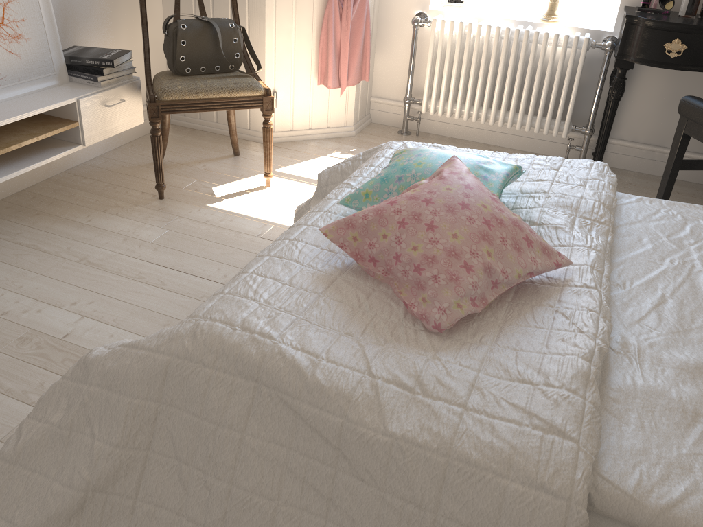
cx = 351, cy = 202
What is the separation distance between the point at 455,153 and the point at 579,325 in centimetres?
57

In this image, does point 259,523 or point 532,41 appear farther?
point 532,41

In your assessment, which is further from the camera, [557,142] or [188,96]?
[557,142]

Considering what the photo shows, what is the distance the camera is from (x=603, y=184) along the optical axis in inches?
63.5

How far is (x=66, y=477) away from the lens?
1011mm

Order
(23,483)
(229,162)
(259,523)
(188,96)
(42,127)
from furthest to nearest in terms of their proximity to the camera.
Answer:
(229,162) > (188,96) > (42,127) > (23,483) > (259,523)

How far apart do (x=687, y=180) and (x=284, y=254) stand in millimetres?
2674

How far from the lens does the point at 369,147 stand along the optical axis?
329 centimetres

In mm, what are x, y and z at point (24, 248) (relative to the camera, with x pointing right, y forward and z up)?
(-1165, 2157, -165)

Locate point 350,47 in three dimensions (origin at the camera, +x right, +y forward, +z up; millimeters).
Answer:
(-5, 3198, 818)

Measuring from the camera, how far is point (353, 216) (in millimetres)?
1245

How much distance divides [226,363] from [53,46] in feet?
6.33

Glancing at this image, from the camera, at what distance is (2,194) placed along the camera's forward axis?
8.13ft

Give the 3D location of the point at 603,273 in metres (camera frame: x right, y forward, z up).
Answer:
(0.51, 1.24, -0.14)

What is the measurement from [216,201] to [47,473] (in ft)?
5.35

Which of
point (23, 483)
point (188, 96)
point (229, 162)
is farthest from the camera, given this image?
point (229, 162)

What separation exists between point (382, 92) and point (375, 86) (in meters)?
0.05

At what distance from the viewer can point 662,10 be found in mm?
2745

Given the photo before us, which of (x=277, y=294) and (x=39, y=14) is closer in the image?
(x=277, y=294)

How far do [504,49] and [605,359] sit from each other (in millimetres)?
2316

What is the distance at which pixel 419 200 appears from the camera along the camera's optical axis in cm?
120

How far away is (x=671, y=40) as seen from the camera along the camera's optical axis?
2.57 m

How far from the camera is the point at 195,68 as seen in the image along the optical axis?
254 cm
